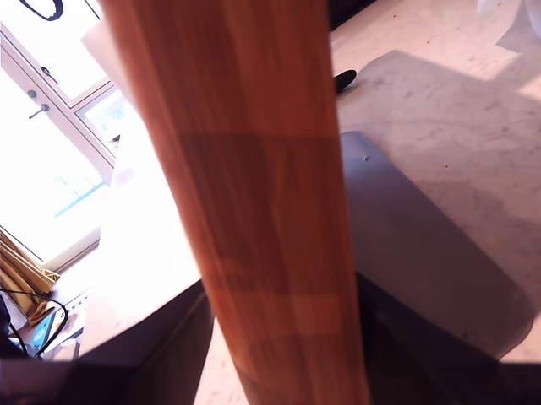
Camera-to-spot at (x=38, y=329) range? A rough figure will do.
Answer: roughly 208 cm
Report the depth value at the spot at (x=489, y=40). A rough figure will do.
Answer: roughly 34 cm
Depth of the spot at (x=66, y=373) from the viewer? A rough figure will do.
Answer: roughly 6 cm
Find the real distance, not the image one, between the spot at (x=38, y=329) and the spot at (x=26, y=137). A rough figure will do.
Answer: roughly 115 cm
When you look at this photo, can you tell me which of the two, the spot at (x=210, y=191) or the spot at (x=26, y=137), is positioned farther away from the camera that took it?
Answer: the spot at (x=26, y=137)
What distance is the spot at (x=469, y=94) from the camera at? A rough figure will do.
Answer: roughly 29 cm
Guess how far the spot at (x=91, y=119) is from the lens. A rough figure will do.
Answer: roughly 251 cm
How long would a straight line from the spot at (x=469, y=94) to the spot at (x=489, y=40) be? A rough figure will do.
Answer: roughly 9 cm
